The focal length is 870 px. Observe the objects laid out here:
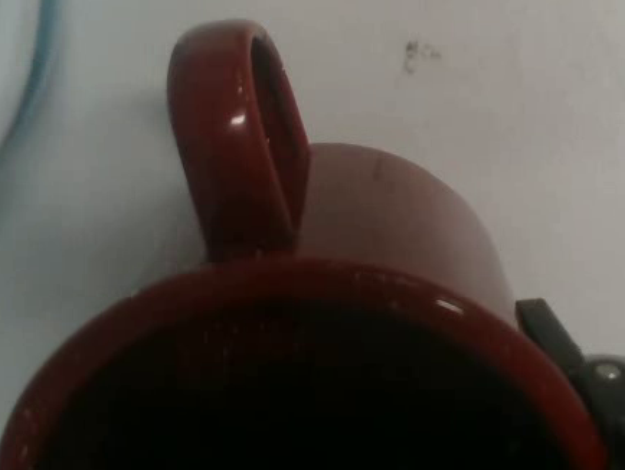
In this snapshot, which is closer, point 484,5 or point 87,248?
point 484,5

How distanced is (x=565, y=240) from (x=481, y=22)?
0.065 m

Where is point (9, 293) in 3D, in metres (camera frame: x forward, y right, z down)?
(0.267, -0.090, 0.017)

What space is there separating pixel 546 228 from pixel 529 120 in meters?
0.031

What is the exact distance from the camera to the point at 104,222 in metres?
0.259

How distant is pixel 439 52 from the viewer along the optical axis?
0.237m

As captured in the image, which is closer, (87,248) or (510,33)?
(510,33)

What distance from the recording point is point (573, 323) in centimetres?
24.4

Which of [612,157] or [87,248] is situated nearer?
[612,157]

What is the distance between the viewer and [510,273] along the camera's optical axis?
9.59 inches

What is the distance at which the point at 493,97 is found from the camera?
23.7 centimetres

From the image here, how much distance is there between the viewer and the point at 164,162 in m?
0.253

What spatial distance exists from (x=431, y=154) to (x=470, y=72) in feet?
0.082

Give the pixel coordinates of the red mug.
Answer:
[333, 290]

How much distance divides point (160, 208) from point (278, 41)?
0.194 ft

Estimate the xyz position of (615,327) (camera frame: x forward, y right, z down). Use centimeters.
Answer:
(24.3, 8.5, 2.6)

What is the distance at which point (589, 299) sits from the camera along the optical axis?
0.243 metres

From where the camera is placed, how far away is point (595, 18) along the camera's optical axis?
22.9 centimetres
